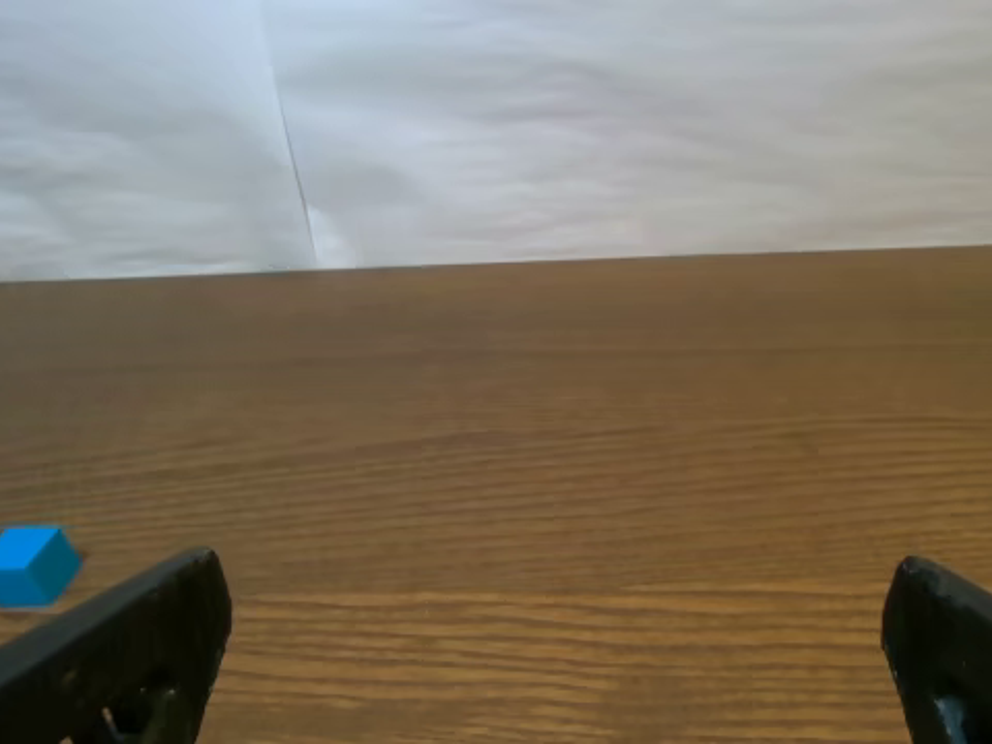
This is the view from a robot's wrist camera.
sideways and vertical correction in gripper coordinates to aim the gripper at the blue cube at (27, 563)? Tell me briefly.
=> You'd move 243 millimeters to the left and 146 millimeters down.
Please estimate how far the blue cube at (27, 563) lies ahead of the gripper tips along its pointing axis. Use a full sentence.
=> The approach-axis offset between the TCP and the blue cube at (27, 563) is 153 millimeters.
